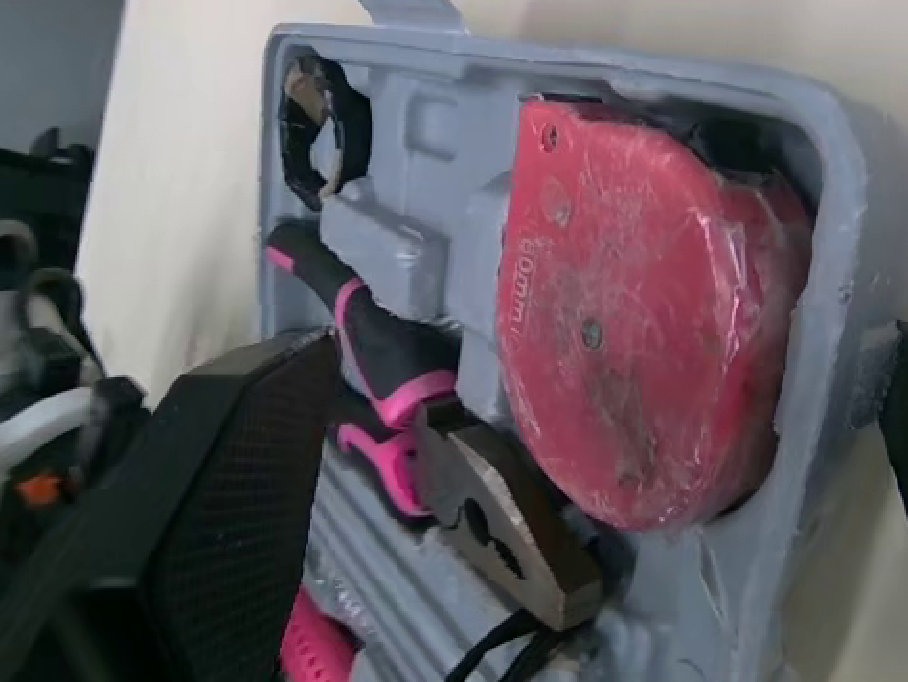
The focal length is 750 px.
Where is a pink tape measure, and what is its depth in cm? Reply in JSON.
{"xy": [644, 332], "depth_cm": 9.5}
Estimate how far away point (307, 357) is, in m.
0.09
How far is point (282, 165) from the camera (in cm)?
21.6
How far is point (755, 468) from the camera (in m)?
0.09
